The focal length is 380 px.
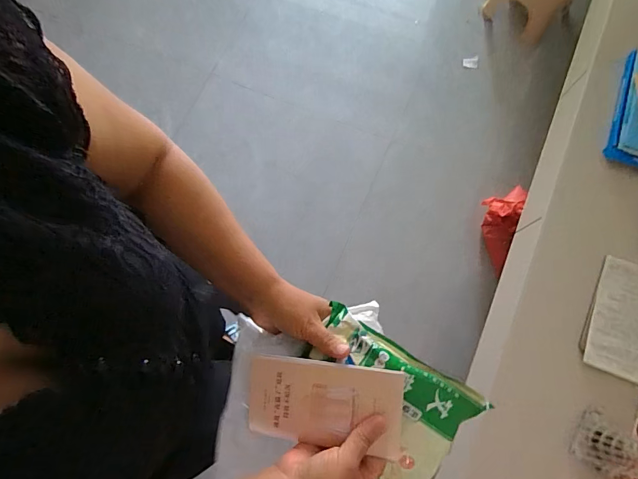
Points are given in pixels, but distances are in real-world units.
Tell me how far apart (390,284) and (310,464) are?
4.008 ft

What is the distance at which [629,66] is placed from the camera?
1.007 meters

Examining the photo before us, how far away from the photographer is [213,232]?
0.404 meters

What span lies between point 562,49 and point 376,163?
0.877 m

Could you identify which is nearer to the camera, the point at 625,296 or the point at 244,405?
the point at 244,405

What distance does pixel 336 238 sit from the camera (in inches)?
63.57

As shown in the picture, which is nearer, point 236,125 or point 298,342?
point 298,342

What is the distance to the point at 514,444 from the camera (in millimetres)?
903

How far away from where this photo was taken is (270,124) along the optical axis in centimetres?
167.5

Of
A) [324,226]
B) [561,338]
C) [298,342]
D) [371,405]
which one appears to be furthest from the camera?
[324,226]

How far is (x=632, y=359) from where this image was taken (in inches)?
33.86

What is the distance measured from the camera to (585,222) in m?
1.017

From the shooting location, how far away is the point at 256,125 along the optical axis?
65.80 inches

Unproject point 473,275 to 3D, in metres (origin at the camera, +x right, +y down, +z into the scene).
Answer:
(0.582, 0.136, 1.431)

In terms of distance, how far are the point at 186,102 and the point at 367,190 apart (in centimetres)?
90.0

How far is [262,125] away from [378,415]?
149.6cm

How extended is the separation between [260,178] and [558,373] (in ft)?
4.138

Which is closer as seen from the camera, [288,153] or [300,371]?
[300,371]

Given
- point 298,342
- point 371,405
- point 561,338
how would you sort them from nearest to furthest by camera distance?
point 371,405, point 298,342, point 561,338

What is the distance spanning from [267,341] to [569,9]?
5.944 ft

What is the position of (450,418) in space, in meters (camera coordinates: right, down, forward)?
(0.135, 0.184, 0.392)

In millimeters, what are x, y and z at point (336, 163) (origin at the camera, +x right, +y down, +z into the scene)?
(75, -336, 1673)

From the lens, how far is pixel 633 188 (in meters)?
0.990
